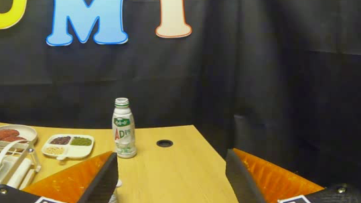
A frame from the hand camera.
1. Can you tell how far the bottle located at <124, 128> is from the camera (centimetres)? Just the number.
58.2
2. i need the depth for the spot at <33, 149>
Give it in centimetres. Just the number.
47.7
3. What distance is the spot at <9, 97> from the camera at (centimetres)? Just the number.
75.9
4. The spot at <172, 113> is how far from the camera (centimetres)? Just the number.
102.5
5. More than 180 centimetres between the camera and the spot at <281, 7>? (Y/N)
N.
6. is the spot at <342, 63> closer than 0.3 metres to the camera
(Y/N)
N.
